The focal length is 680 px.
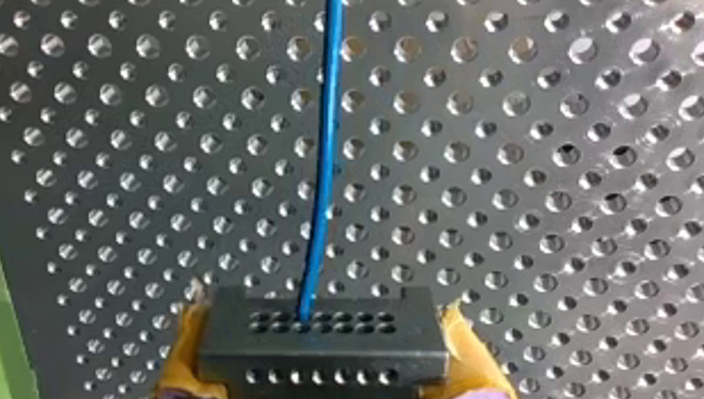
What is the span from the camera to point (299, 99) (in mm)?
272

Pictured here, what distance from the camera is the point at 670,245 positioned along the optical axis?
28.1 centimetres

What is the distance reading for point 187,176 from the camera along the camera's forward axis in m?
0.293

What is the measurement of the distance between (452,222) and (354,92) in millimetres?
69

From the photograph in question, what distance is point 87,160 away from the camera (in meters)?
0.296

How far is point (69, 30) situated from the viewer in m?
0.267

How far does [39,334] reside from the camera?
0.354 meters

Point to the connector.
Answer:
[322, 336]

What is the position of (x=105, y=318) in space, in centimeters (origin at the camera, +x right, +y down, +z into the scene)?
(-12.6, 6.0, 34.2)

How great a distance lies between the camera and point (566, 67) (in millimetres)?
251

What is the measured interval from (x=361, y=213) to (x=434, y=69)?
0.223 feet

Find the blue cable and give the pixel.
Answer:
[324, 112]

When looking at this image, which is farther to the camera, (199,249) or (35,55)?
(199,249)

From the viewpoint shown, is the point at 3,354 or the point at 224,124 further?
the point at 3,354

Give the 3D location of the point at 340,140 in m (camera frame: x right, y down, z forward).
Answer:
(-0.005, -0.024, 0.276)

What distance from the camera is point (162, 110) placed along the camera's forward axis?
279 mm

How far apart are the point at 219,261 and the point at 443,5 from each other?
0.150m

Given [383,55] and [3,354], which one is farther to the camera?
[3,354]

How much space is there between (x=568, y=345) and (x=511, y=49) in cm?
14.0
